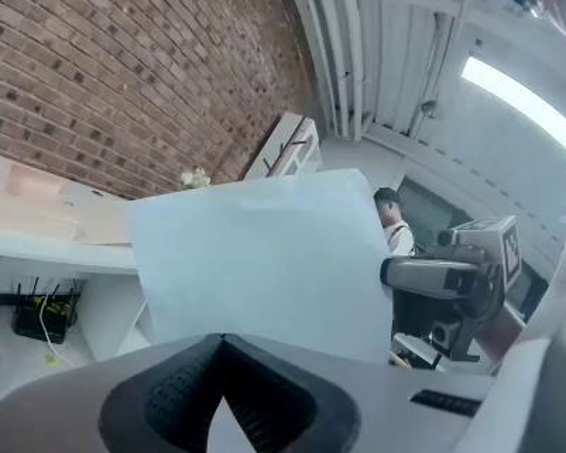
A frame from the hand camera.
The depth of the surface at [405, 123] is 253.9 centimetres.
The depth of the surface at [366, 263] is 19.2 centimetres.
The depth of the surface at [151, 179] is 102.9 centimetres.
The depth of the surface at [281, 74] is 155.7 centimetres.
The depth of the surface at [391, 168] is 283.3 centimetres.
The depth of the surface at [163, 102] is 85.8 centimetres.
